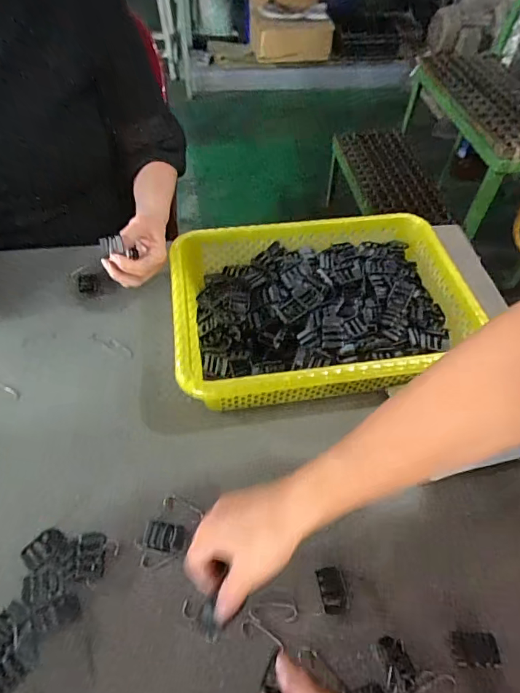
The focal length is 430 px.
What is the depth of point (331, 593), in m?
0.400
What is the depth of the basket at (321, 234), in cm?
54.9
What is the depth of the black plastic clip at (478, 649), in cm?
37.1
